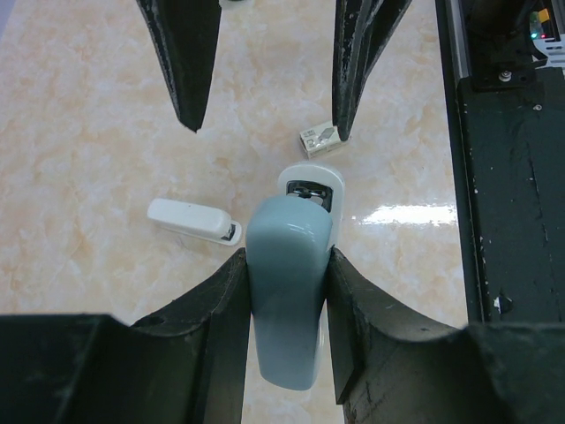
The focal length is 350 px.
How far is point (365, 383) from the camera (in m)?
0.063
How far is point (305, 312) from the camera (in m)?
0.124
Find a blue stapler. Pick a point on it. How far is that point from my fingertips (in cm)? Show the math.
Where the fingertips would meet: pixel (289, 257), depth ≈ 14.9 cm
Blue stapler: pixel (288, 300), depth ≈ 12.3 cm
Ahead = object depth − fingertip depth = 12.3 − 14.9 = -2.6 cm
Right of the fingertips ≈ -0.1 cm
Down from the fingertips ≈ 1.2 cm
Distance = √(ahead² + right² + down²) = √((-2.6)² + (-0.1)² + 1.2²) = 2.9 cm
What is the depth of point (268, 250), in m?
0.112
